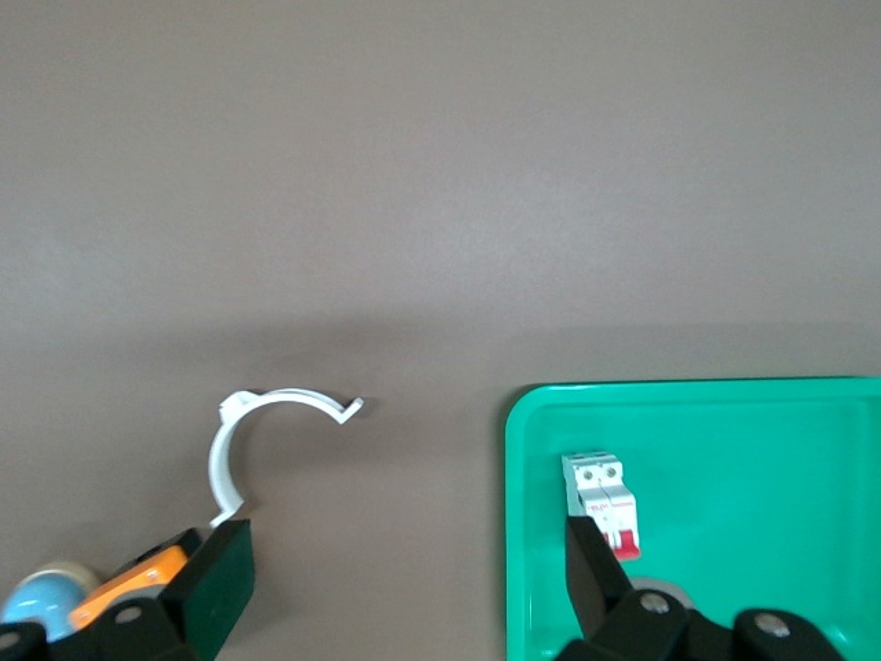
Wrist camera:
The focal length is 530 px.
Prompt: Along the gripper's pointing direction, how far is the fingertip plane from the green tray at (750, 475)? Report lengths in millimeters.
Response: 266 mm.

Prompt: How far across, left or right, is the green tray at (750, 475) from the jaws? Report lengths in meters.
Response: Right 0.270 m.

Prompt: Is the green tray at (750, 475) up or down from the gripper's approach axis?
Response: Down.

